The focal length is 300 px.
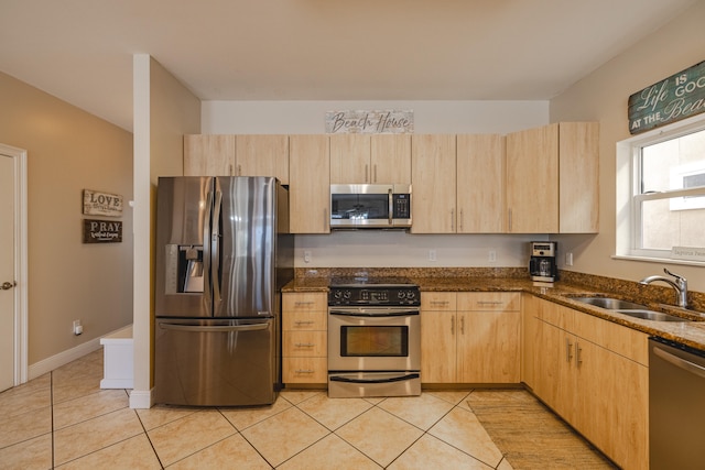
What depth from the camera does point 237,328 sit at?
226cm

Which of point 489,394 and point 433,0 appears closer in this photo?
point 433,0

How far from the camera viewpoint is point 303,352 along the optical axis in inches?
99.7

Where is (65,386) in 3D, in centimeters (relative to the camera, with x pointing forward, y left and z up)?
(262, 251, -133)

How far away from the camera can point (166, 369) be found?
2.29 m

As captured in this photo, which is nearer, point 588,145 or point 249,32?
point 249,32

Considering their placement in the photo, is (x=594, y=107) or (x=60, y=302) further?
(x=60, y=302)

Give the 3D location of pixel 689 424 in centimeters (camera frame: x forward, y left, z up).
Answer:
(130, -146, -82)

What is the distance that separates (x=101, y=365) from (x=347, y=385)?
260cm

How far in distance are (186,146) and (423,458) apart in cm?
311

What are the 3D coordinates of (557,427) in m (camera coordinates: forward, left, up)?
(2.07, -1.42, -1.33)

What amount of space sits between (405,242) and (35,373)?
12.2 feet

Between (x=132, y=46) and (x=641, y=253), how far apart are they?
4.10 m

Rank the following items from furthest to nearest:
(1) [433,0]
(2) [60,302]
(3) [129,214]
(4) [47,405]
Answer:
(3) [129,214], (2) [60,302], (4) [47,405], (1) [433,0]

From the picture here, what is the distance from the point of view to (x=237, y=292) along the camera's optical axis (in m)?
2.27

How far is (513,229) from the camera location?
9.05ft

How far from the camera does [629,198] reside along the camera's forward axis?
234cm

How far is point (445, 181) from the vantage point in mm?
2830

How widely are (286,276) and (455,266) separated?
173cm

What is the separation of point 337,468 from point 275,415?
70cm

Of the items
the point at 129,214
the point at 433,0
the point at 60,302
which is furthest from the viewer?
the point at 129,214

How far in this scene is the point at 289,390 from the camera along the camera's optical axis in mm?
2574

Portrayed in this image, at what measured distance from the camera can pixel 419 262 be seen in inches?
124
